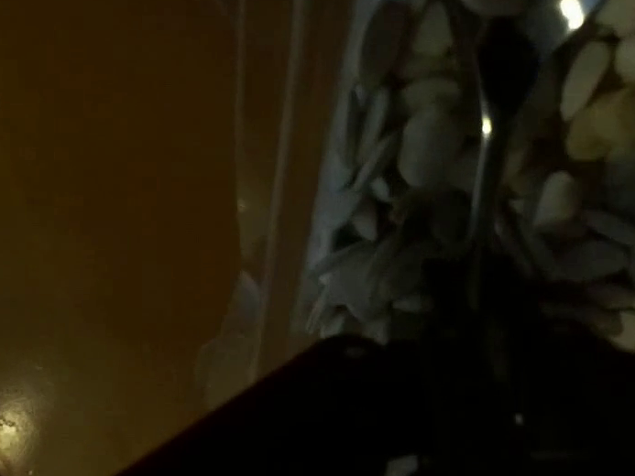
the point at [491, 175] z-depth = 13.7 cm.
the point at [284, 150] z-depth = 18.7 cm.
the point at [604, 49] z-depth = 12.6 cm.
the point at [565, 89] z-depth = 13.1 cm.
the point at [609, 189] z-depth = 14.1 cm.
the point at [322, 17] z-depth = 15.3 cm.
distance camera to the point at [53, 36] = 16.8 cm.
